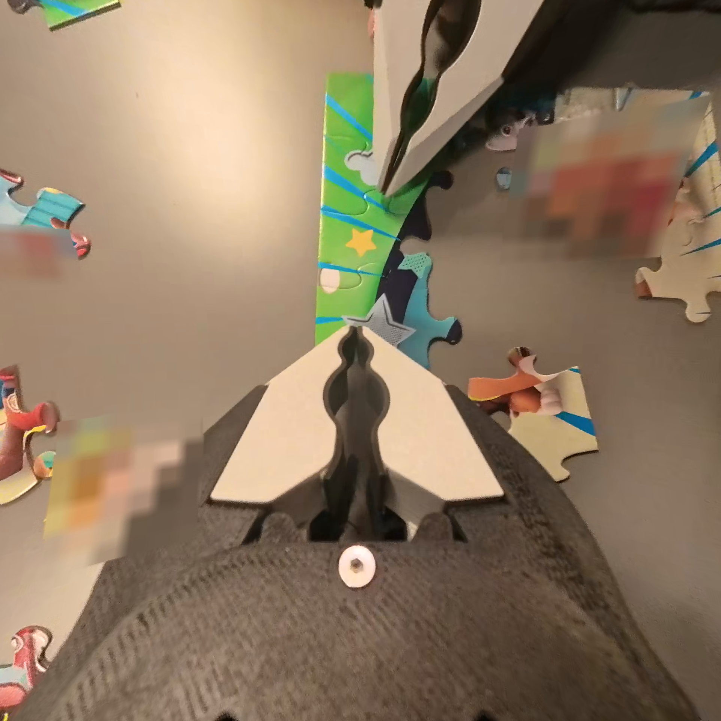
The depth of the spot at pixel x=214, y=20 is 181 millimeters.
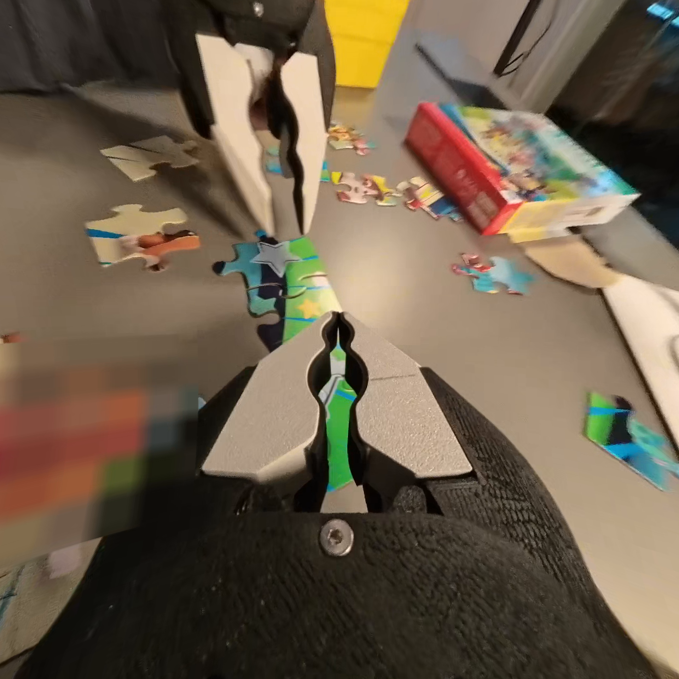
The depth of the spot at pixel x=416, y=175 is 325 millimeters.
